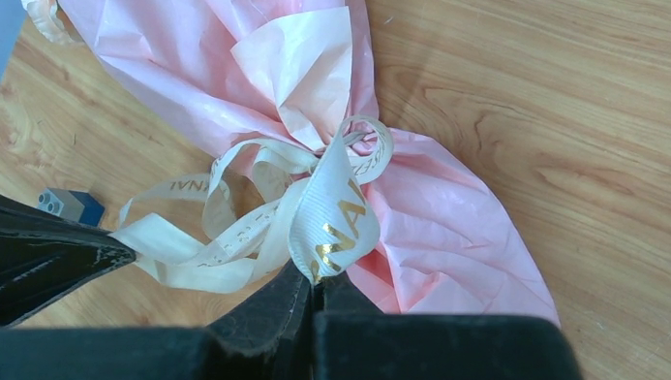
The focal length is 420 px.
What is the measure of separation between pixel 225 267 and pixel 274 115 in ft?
0.308

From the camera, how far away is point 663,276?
0.203 m

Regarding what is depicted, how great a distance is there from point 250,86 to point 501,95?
0.493 ft

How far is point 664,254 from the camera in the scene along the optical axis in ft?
0.668

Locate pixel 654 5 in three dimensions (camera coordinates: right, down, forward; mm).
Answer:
(168, -97, 220)

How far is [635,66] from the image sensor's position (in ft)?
0.722

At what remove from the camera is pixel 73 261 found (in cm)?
22.8

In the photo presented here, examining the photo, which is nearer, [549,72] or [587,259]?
[587,259]

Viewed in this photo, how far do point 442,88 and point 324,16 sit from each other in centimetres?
9.2

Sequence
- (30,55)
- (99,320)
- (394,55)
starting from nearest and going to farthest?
(394,55) < (99,320) < (30,55)

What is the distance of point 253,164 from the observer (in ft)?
0.771

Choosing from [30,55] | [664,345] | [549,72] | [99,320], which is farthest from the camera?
[30,55]

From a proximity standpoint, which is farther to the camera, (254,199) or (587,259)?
(254,199)

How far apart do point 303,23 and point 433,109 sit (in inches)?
3.88

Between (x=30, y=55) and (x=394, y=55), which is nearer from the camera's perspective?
(x=394, y=55)

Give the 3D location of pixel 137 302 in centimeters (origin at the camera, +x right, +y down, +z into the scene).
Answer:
(-16.7, 9.5, 34.6)

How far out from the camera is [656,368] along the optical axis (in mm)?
199

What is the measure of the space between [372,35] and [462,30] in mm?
60

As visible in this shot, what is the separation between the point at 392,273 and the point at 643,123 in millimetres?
154

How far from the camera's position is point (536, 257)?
0.745 feet

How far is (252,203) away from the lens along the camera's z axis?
30.0 centimetres

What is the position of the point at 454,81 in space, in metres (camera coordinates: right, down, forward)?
(0.074, -0.067, 0.259)

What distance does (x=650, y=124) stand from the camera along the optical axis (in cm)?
21.4
